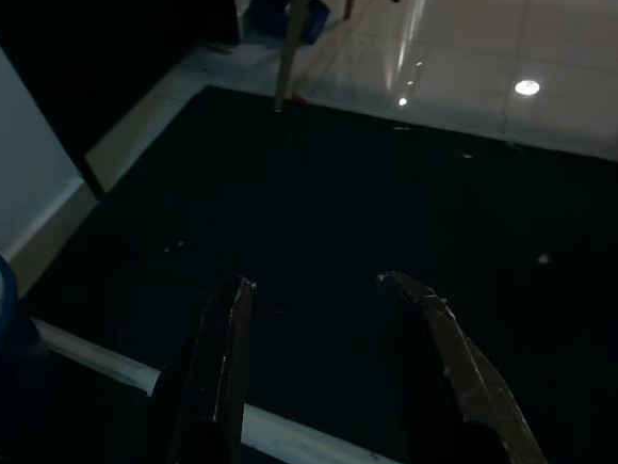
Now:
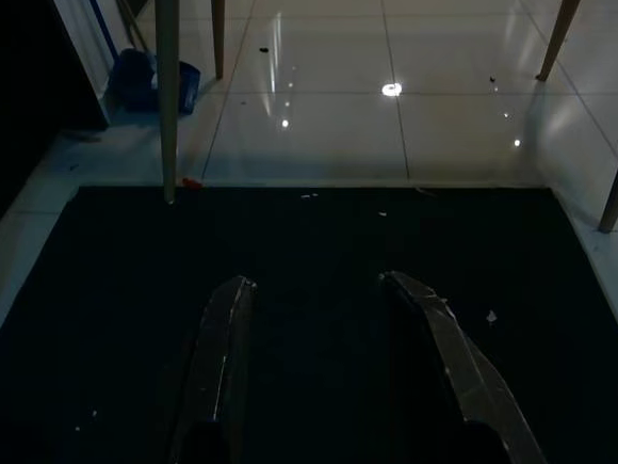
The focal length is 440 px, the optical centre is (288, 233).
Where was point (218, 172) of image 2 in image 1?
[325, 95]
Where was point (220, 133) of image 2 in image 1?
[334, 64]
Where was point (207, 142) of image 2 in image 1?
[321, 69]
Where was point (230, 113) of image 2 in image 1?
[348, 49]
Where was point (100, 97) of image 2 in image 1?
[240, 15]
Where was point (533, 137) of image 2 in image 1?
out of view
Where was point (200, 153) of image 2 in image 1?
[312, 76]
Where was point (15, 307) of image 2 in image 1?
[138, 162]
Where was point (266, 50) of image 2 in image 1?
[397, 1]
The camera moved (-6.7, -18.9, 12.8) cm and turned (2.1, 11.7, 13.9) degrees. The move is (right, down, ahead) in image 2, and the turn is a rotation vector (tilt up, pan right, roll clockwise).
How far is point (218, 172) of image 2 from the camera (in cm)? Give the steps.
In image 1: (325, 95)
Lens distortion: small
Corrected for the turn = (325, 95) rotated by (-2.1, -11.7, -13.9) degrees = (203, 117)
Disparity in y = 117 − 172 = -55 px
Pixels from centre = 117 − 233 = -116 px
Depth = (focal length × move down − pixels from centre × move ahead) ÷ disparity = (440 × (-18.9) − (-116) × 12.8) ÷ (-55) = (-8316 − (-1484.8)) ÷ (-55) = -6831.2 ÷ (-55) = 124.2 cm
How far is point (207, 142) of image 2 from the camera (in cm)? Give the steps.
In image 1: (321, 69)
Lens distortion: small
Corrected for the turn = (321, 69) rotated by (-2.1, -11.7, -13.9) degrees = (193, 93)
Disparity in y = 93 − 142 = -49 px
Pixels from centre = 93 − 233 = -140 px
Depth = (focal length × move down − pixels from centre × move ahead) ÷ disparity = (440 × (-18.9) − (-140) × 12.8) ÷ (-49) = (-8316 − (-1792)) ÷ (-49) = -6524 ÷ (-49) = 133.1 cm
